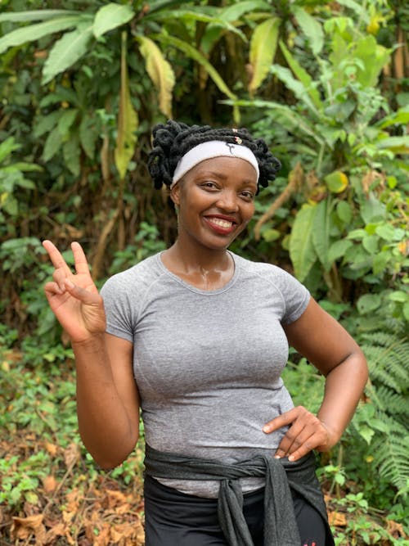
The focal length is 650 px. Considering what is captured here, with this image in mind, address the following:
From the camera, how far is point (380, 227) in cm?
390

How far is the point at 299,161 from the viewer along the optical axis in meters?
5.34

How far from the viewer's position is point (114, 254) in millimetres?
5805

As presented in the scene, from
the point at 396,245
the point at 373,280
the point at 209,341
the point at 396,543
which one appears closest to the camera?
the point at 209,341

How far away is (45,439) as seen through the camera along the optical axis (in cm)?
424

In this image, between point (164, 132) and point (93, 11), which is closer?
point (164, 132)

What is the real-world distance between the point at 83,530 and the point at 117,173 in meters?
3.33

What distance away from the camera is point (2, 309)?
6148 millimetres

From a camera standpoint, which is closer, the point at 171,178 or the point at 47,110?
the point at 171,178

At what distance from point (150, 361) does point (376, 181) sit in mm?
3076

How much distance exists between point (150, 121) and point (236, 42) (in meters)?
1.15

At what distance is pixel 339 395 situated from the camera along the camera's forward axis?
7.32 ft

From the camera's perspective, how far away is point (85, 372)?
1.71 metres

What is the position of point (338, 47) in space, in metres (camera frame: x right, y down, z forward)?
(1.03, -1.74, 5.02)

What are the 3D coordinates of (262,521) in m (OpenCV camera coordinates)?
(0.18, 0.75, 1.97)

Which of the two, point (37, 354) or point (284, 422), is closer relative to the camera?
point (284, 422)

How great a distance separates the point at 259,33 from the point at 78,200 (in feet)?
7.25

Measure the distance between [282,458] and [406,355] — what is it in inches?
81.9

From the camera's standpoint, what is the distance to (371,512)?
3.52 meters

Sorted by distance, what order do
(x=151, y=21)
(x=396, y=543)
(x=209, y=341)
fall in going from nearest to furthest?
(x=209, y=341), (x=396, y=543), (x=151, y=21)

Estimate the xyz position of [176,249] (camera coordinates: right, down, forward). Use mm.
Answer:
(-93, -78, 2129)

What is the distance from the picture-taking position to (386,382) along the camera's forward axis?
376 cm

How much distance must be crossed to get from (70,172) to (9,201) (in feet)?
2.35
